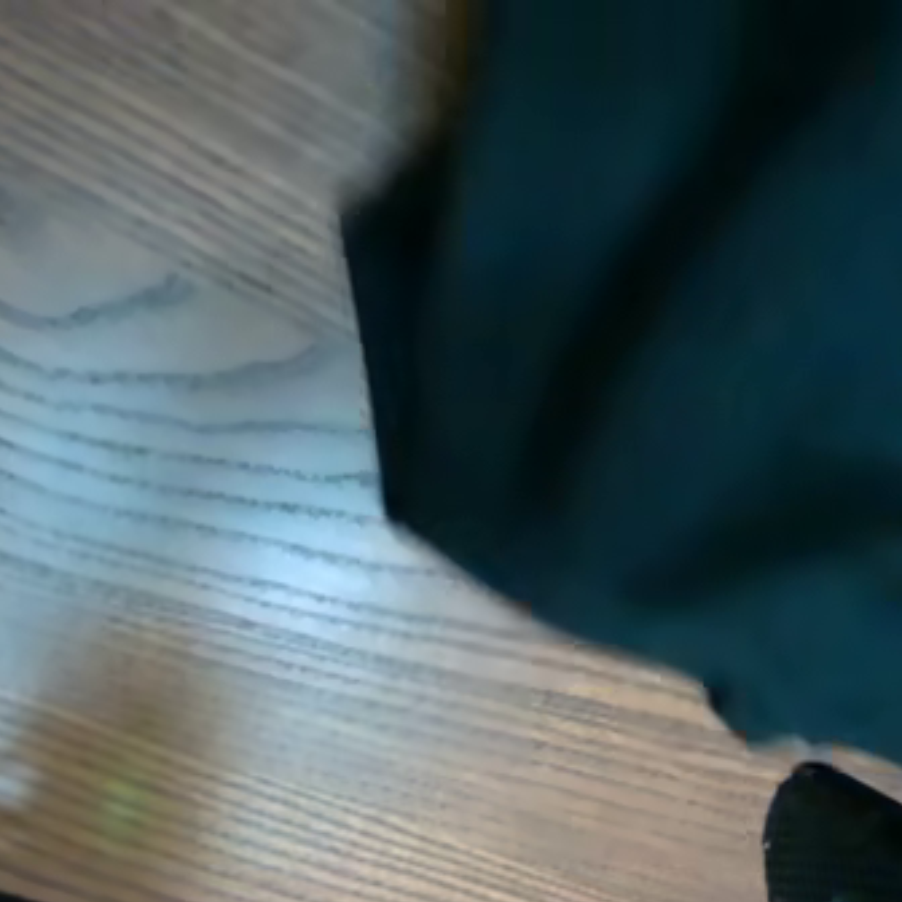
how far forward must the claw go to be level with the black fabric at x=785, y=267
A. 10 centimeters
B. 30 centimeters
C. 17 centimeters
A

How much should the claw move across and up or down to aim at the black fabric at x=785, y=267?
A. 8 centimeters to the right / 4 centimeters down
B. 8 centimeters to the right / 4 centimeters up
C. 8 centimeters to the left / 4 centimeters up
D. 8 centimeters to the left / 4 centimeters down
B

